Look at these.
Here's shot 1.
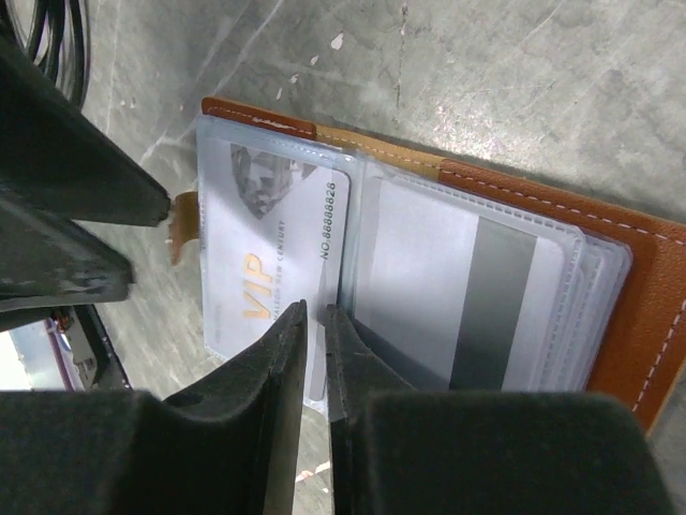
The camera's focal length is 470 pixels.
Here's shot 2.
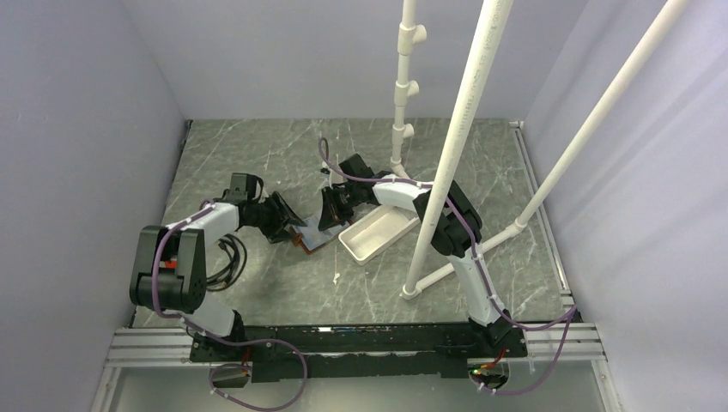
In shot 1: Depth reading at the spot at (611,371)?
90 mm

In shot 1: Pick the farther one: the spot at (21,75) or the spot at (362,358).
the spot at (21,75)

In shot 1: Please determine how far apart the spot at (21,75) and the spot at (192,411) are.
147 mm

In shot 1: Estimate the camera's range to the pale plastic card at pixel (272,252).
152 mm

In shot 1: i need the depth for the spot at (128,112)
235 mm

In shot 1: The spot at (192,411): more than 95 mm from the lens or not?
no

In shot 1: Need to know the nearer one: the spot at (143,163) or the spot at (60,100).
the spot at (60,100)

